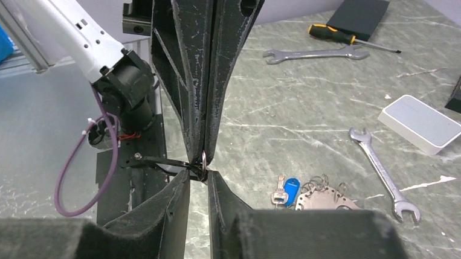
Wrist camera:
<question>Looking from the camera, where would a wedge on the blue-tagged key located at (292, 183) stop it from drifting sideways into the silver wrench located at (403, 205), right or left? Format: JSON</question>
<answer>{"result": "right"}</answer>
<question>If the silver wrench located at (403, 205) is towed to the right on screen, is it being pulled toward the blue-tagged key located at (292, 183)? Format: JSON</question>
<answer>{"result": "no"}</answer>
